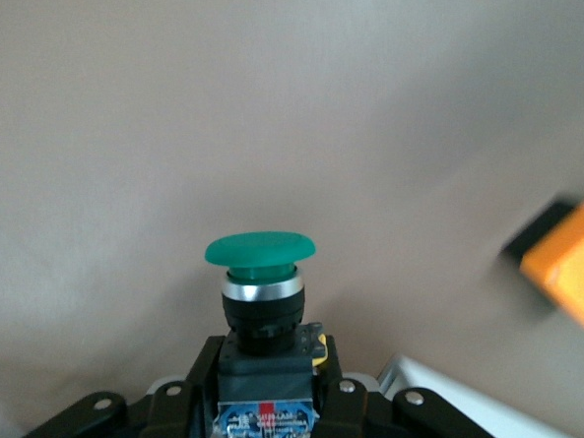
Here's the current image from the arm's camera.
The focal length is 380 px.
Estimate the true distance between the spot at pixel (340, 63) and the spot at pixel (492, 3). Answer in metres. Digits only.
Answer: 0.126
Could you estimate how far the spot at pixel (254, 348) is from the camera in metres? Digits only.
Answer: 0.129
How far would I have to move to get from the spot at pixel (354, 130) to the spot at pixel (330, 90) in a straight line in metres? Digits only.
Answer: 0.038
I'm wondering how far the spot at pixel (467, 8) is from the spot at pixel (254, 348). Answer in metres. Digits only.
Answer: 0.304
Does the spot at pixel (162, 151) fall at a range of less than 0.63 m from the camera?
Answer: Yes
